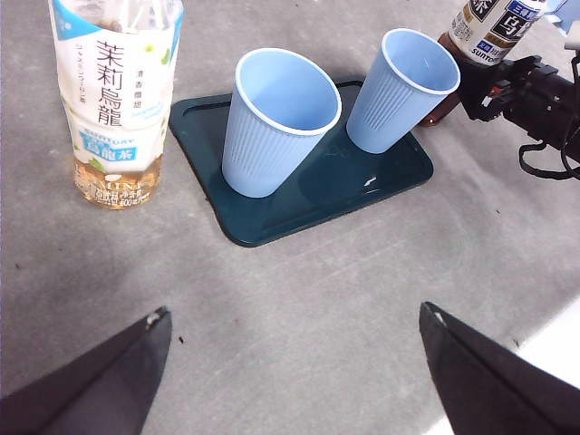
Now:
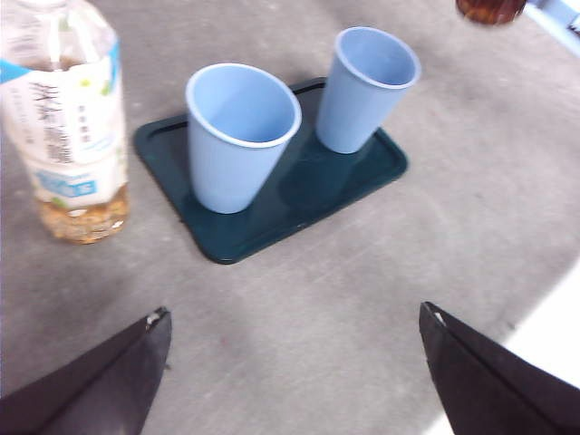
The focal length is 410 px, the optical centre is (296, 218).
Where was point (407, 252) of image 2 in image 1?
[423, 258]
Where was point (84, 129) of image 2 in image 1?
[138, 94]
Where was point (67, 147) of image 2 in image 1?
[118, 110]
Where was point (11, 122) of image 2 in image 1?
[67, 79]
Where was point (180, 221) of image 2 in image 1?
[206, 199]
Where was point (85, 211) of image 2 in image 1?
[120, 177]
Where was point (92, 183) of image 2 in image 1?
[133, 150]
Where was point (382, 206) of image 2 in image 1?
[403, 209]
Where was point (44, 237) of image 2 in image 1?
[74, 198]
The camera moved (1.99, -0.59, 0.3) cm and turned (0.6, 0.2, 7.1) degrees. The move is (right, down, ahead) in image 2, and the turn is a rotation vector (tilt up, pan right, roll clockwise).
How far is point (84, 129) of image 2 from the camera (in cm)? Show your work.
In image 1: (138, 94)
Lens distortion: small
With the camera's turn undone = (138, 94) rotated by (-0.6, -0.2, -7.1) degrees = (123, 119)
Shift in x = 123 − 84 = 39 px
Pixels from centre = 123 − 296 = -173 px
Depth = (focal length × move right − pixels from centre × move ahead) ÷ shift = (410 × 1.99 − (-173) × 0.3) ÷ 39 = (815.9 − (-51.9)) ÷ 39 = 867.8 ÷ 39 = 22.3 cm
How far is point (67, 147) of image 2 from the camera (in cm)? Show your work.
In image 1: (118, 110)
Lens distortion: small
With the camera's turn undone = (118, 110) rotated by (-0.6, -0.2, -7.1) degrees = (105, 137)
Shift in x = 105 − 67 = 38 px
Pixels from centre = 105 − 296 = -191 px
Depth = (focal length × move right − pixels from centre × move ahead) ÷ shift = (410 × 1.99 − (-191) × 0.3) ÷ 38 = (815.9 − (-57.3)) ÷ 38 = 873.2 ÷ 38 = 23.0 cm
